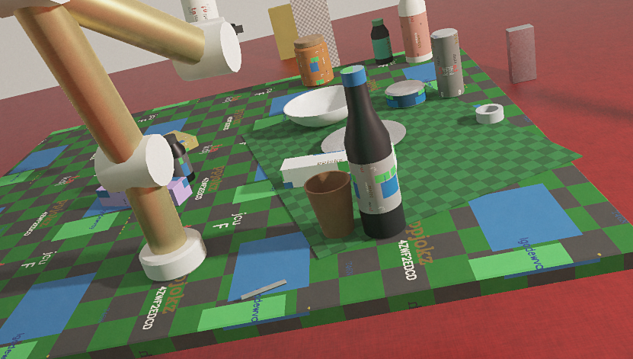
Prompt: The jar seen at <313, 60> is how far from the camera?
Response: 140 centimeters

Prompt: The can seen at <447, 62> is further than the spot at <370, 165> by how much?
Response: 40 centimeters

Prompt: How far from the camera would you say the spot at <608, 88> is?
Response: 253 centimeters

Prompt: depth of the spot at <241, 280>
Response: 75 centimeters

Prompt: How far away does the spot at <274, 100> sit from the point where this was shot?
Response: 142 centimeters

